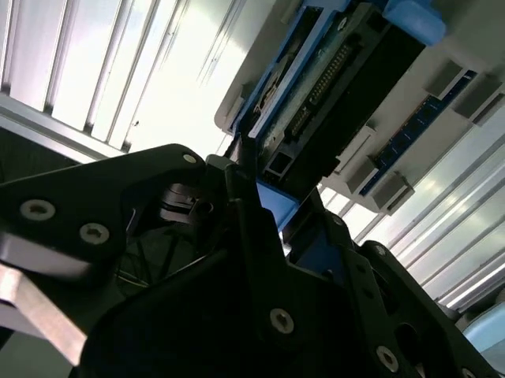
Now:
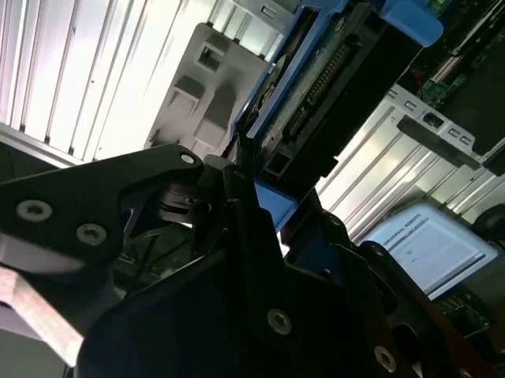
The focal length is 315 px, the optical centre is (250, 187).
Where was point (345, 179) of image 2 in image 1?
out of view
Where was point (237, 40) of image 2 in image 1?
out of view
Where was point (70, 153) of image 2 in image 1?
[87, 133]
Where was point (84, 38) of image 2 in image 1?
out of view
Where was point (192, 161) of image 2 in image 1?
on the gripper
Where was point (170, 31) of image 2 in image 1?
out of view
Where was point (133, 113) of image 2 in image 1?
[203, 55]
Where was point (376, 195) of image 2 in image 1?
out of view
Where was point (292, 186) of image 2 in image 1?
moved
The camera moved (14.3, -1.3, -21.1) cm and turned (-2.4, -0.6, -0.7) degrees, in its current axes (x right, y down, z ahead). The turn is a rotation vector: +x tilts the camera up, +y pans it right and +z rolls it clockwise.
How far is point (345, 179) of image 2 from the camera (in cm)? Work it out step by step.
Same point in image 1: out of view, so can't triangulate
Depth ~ 52.6 cm
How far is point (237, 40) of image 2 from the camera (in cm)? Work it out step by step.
Same point in image 1: out of view, so can't triangulate
Depth ~ 41.6 cm
